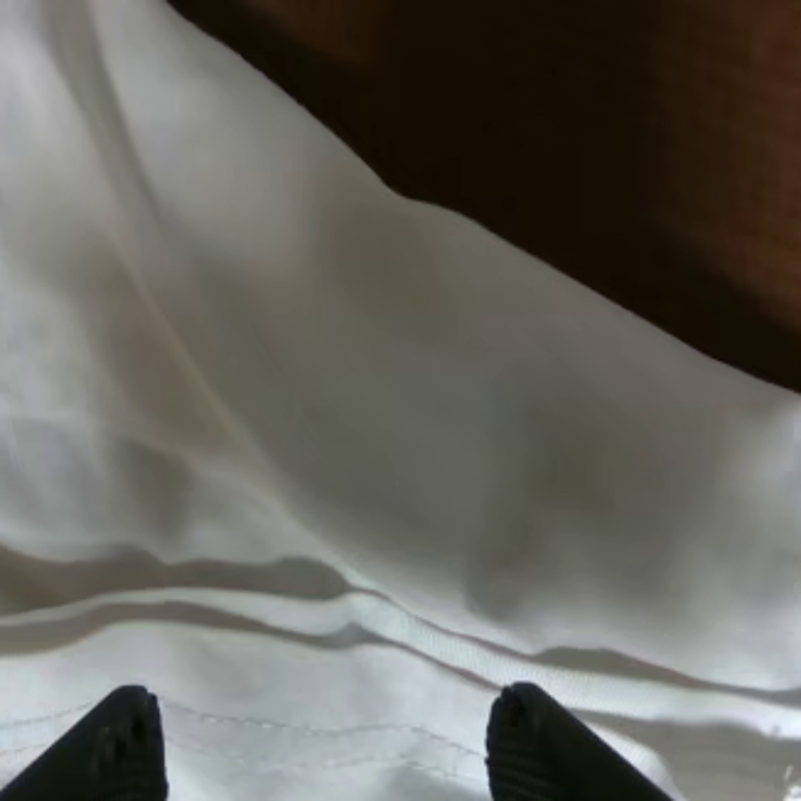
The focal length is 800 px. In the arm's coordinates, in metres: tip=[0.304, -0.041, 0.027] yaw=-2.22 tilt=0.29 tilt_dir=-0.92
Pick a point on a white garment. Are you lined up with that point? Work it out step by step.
White garment: at (214, 441)
Where the gripper would land: (305, 612)
Offset right in the picture ≈ -0.014 m
Offset up in the picture ≈ 0.028 m
Picture right, in the arm's axes = (cos(yaw), sin(yaw)) = (cos(-2.22), sin(-2.22)) = (-0.605, -0.797)
Picture up, in the arm's axes = (-sin(yaw), cos(yaw)) = (0.797, -0.605)
Move = offset right · picture right + offset up · picture up = -0.014 · (-0.605, -0.797) + 0.028 · (0.797, -0.605) = (0.031, -0.006) m
Target = tip + move = (0.304, -0.041) + (0.031, -0.006) = (0.335, -0.047) m
Distance to move = √(0.031² + (-0.006)²) = 0.032 m
Lined up (within 0.02 m)? 0.032 ≥ 0.02, so no
